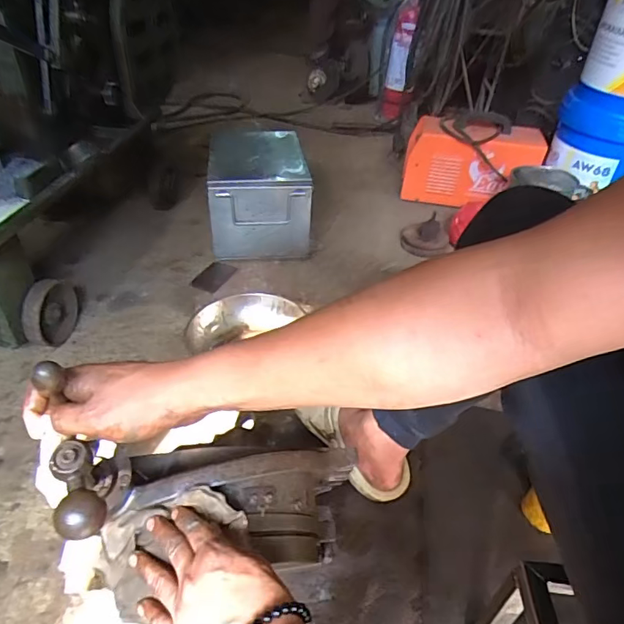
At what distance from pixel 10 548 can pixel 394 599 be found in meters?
0.53

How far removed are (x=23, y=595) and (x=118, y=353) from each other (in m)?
0.46

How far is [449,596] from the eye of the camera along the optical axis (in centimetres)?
61.8

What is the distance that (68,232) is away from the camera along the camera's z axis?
1350mm

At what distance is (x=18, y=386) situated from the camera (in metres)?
0.89

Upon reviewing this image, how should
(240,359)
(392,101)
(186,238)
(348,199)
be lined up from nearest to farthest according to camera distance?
(240,359), (186,238), (348,199), (392,101)

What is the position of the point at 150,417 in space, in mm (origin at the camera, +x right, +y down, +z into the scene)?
(-112, 73, 323)

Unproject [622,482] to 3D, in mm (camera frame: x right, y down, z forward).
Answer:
(203, 111, 304)

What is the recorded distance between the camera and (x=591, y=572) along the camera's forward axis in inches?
11.46

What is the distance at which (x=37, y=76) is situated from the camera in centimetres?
109.9

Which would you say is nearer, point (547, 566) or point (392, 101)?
point (547, 566)

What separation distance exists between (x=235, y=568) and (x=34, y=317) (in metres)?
0.76

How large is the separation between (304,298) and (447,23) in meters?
0.93

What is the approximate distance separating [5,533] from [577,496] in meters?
0.74

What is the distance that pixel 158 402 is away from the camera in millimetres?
322

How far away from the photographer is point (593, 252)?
0.22 meters

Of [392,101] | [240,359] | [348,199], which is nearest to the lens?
[240,359]

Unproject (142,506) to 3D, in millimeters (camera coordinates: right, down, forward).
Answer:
(-150, 172, 413)

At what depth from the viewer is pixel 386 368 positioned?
28.1 centimetres

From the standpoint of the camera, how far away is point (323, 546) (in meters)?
0.55

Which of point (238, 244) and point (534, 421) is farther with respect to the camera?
point (238, 244)

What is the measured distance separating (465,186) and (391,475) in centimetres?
111.7
